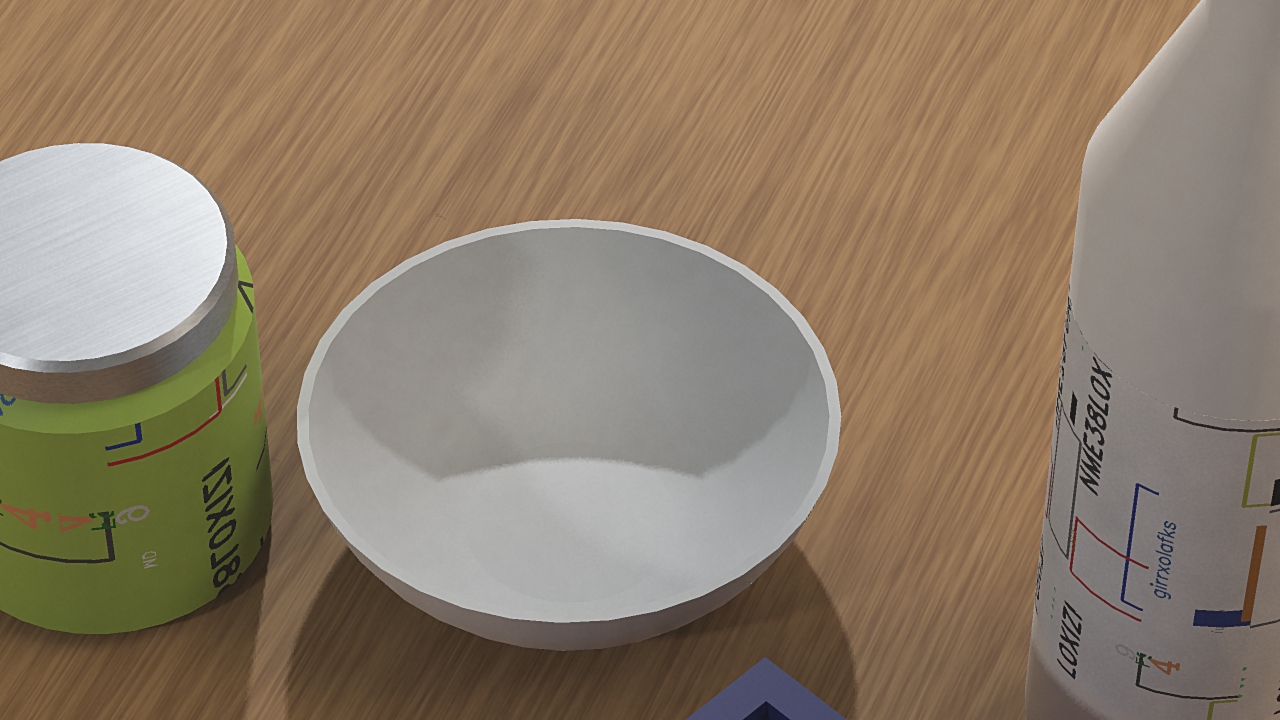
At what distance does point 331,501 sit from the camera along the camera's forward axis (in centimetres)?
105.1

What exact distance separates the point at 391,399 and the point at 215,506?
6.9cm

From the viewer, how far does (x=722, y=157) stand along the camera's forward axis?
1201 millimetres

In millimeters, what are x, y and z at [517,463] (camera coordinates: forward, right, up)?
(1116, -32, -27)

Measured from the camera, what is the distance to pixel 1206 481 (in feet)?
3.104

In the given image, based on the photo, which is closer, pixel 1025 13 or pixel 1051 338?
pixel 1051 338

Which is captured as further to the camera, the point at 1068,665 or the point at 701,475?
the point at 701,475

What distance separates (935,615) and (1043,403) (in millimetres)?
81

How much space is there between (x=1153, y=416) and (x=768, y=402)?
18.3cm

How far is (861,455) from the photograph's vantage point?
44.24 inches

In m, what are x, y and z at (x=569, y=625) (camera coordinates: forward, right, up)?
(1.026, -0.017, -0.065)

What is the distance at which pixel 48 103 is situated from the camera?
3.989ft

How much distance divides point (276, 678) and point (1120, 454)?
0.240m

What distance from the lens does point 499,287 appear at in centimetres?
112.1

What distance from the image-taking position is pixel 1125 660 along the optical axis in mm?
1001

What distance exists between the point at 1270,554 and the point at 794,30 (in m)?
0.323

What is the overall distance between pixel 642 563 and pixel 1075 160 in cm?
19.7

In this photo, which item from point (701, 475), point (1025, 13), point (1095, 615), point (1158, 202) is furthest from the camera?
point (1025, 13)

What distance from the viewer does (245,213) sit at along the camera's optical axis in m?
1.185

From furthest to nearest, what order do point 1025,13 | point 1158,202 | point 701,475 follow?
point 1025,13 > point 701,475 > point 1158,202

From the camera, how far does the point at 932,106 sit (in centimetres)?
121.6

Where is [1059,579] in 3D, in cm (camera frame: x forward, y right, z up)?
(100.7, 10.0, -5.2)

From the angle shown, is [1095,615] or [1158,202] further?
[1095,615]
